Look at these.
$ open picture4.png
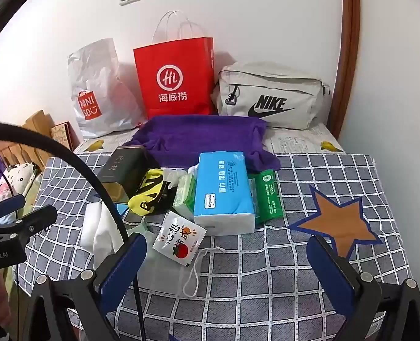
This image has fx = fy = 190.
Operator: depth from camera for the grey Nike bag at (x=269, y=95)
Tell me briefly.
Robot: Depth: 509mm.
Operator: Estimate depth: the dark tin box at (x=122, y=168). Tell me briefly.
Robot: Estimated at 347mm.
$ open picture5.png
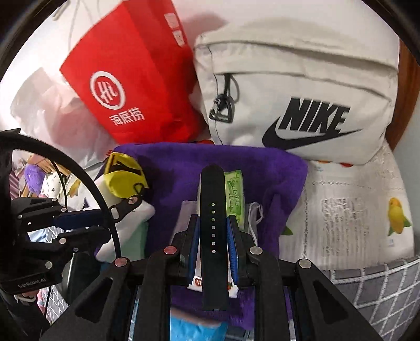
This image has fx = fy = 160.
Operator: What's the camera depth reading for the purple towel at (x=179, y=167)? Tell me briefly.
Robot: About 261mm.
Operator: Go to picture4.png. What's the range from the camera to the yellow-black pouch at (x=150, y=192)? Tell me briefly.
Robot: It's roughly 345mm from the lens.
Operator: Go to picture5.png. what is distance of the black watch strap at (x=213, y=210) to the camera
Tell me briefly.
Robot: Approximately 125mm.
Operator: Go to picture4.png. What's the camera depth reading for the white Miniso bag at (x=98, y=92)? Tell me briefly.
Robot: Looks like 475mm.
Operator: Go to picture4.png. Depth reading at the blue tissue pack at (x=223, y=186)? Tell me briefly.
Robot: It's roughly 292mm from the lens.
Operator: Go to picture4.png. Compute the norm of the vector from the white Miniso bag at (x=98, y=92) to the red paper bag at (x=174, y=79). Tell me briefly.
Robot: Roughly 246mm in a straight line.
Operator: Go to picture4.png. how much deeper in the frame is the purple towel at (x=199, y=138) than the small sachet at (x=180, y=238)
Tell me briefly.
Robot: 258mm farther.
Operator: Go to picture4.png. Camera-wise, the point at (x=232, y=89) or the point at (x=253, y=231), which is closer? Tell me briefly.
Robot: The point at (x=253, y=231) is closest.
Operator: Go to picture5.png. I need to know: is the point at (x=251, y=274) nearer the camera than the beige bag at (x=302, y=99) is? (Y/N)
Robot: Y.
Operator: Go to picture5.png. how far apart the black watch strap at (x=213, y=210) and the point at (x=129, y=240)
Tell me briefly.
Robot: Looks like 145mm.
